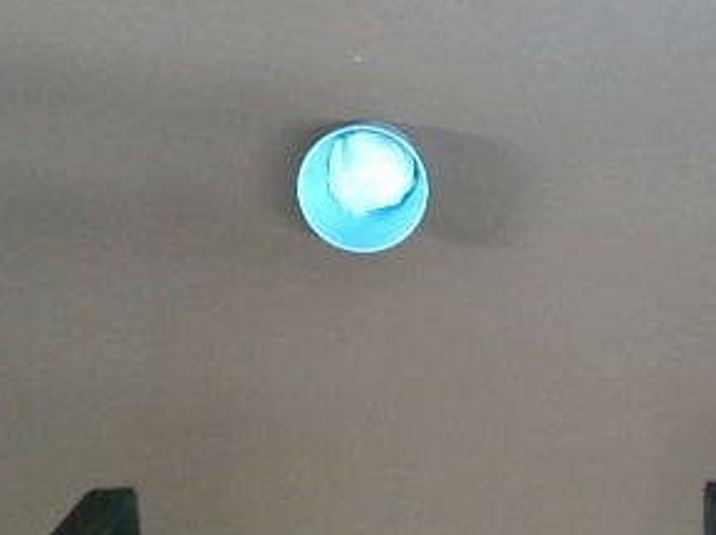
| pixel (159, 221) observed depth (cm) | 68.8 |
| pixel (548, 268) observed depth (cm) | 65.8 |
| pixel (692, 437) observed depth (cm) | 68.1 |
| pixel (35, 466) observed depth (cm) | 76.1 |
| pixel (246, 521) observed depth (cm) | 75.1 |
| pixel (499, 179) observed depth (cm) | 64.4 |
